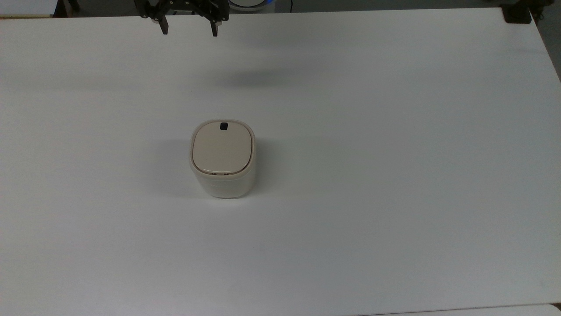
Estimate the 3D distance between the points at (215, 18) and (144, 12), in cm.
11.8
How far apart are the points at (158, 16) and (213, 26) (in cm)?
9.1
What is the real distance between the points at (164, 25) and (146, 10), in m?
0.045
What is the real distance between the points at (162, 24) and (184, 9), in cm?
6.1
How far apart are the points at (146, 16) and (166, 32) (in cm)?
4.8
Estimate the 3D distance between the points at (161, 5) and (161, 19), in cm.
3.2
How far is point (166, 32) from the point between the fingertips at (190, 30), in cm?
4.3
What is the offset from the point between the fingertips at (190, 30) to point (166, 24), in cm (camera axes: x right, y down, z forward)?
-4.2, -0.9, -0.6
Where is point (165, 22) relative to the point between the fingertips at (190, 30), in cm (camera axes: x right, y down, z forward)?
-4.1, -1.0, -1.4
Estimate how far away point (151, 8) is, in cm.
66.3
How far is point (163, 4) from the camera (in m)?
0.630
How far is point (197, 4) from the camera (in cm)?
63.2
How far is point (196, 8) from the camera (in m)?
0.635
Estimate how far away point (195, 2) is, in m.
0.629
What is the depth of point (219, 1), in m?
0.625
